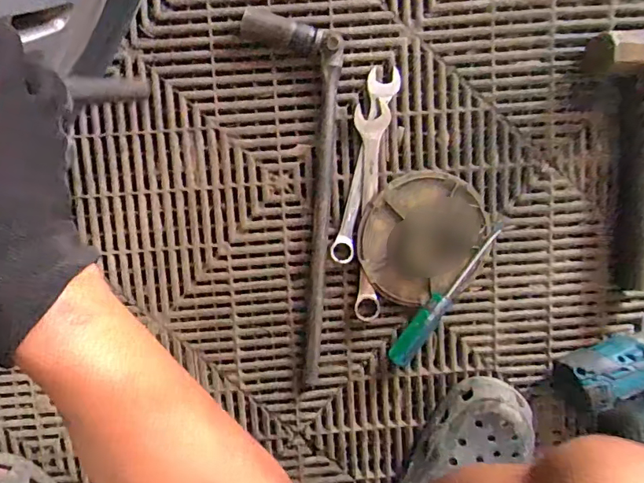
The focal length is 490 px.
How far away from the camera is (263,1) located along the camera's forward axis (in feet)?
1.598

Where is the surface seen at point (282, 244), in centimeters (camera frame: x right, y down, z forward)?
(-4.3, 0.3, 52.4)

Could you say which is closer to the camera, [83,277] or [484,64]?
[83,277]

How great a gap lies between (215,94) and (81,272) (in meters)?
0.315

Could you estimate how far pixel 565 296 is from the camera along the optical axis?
56.5cm

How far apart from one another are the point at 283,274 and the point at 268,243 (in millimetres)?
37

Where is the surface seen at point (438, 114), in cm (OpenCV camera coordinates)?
(11.9, -13.2, 52.1)

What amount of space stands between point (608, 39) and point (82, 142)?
518mm

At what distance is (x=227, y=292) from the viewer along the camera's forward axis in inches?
20.72

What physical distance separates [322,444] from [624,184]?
42.8cm

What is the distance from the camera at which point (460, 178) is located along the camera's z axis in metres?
0.534

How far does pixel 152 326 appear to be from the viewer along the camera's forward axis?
20.45 inches

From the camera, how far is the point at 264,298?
1.750 feet

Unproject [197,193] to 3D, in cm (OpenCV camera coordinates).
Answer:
(-13.1, -5.1, 50.4)

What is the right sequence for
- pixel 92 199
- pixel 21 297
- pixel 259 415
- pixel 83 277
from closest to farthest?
pixel 21 297 < pixel 83 277 < pixel 92 199 < pixel 259 415

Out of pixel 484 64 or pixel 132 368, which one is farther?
pixel 484 64

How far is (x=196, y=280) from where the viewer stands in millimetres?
520

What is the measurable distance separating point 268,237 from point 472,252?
0.213 meters

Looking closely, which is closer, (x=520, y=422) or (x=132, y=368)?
(x=132, y=368)

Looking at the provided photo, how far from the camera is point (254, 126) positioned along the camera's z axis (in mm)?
503

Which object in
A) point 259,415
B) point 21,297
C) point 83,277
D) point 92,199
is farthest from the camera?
point 259,415

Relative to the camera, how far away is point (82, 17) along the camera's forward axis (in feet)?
1.218
